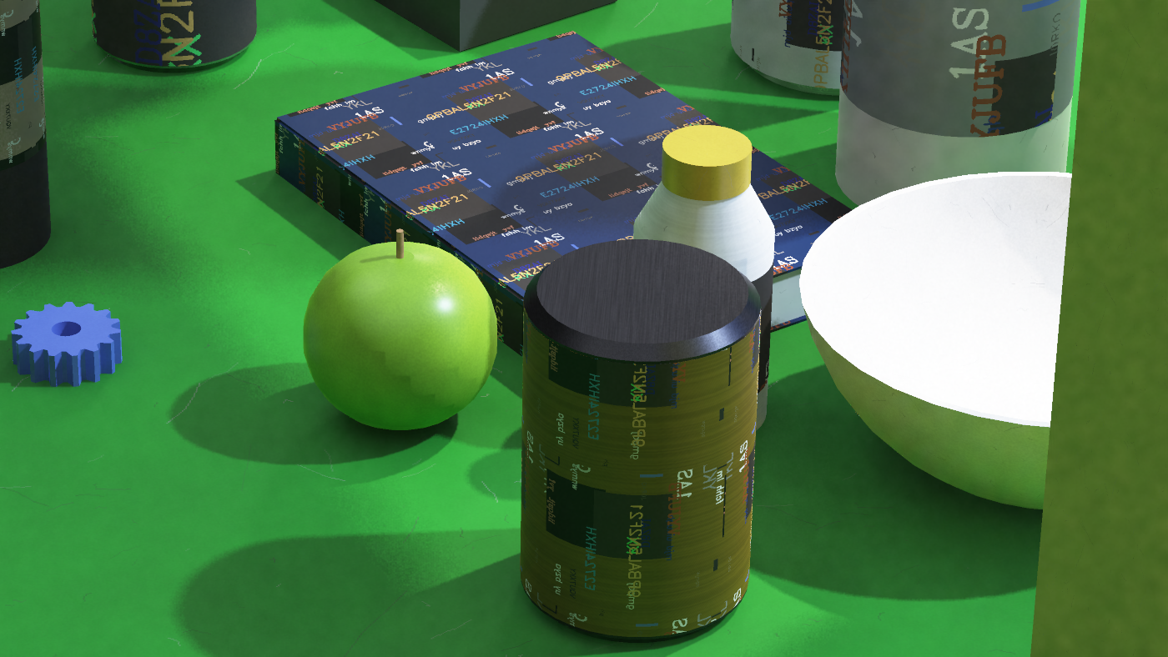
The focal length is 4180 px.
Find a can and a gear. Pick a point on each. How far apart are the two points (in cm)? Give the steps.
Can: at (638, 438), depth ≈ 128.3 cm
Gear: at (67, 344), depth ≈ 145.7 cm
Offset in the image plane ≈ 19.9 cm
Depth offset = 145.7 - 128.3 = 17.4 cm
Straight-line distance = √(offset in the image plane² + depth offset²) = √(19.9² + 17.4²) = 26.4 cm
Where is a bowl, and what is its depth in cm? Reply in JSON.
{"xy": [949, 323], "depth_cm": 146.9}
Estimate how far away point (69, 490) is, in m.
1.398
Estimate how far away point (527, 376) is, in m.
1.302
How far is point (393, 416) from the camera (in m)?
1.411
